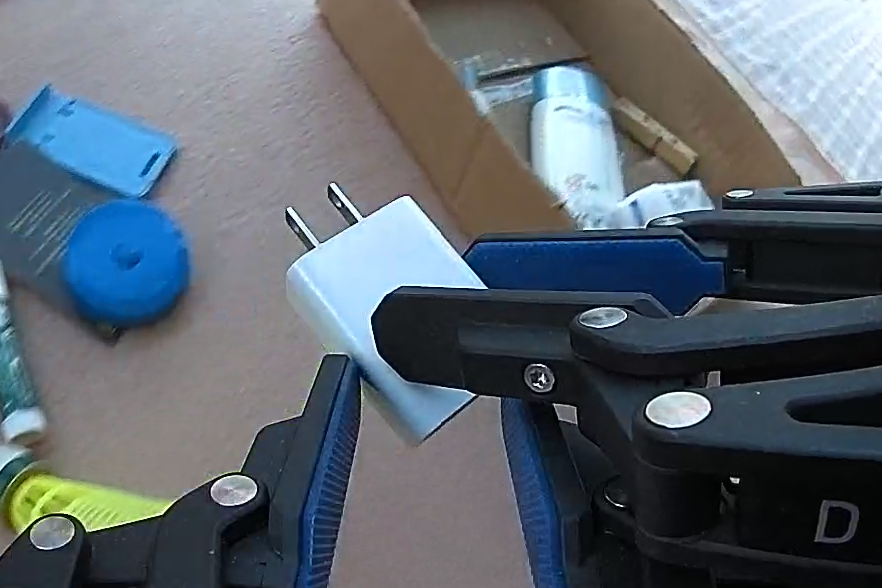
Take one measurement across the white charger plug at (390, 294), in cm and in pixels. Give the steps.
Physical span ≈ 3.3 cm
Edge pixels: (326, 349), (450, 244)
Span in the image = √((450 - 326)² + (349 - 244)²) = 162 px
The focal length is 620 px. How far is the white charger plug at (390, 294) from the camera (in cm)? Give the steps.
Depth = focal length × physical span / span in the image = 620 × 3.3 / 162 = 12.6 cm
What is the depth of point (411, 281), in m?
0.123
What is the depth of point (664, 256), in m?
0.116
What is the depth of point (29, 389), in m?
0.172
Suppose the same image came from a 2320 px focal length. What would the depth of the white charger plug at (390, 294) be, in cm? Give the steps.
Depth = focal length × physical span / span in the image = 2320 × 3.3 / 162 = 47.3 cm
